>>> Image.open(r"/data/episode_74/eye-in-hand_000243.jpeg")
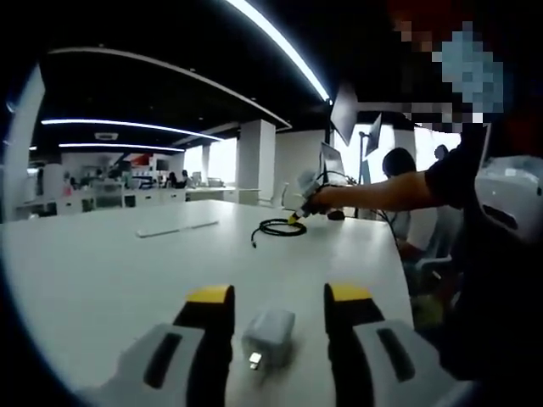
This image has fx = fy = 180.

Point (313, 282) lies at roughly 25.4 centimeters from the camera.
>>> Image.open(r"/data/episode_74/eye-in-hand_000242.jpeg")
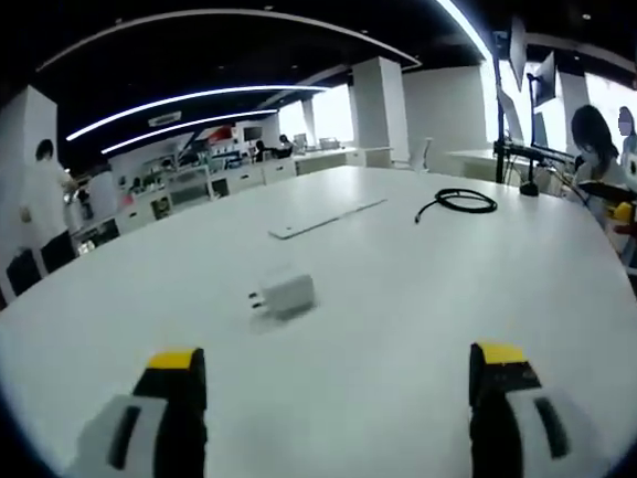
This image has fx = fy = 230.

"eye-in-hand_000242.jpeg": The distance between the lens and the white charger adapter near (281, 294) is 20.8 centimeters.
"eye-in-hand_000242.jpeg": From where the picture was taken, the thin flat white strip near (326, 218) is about 46.6 centimeters away.
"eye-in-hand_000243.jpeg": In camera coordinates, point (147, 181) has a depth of 530.8 centimeters.
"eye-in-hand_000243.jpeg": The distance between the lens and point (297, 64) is 187.9 centimeters.
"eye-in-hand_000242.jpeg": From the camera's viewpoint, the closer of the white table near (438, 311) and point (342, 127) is the white table near (438, 311).
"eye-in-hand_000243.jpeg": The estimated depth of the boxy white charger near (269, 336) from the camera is 10.9 centimeters.
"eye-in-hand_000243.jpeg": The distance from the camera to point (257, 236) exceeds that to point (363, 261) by 16.1 centimeters.
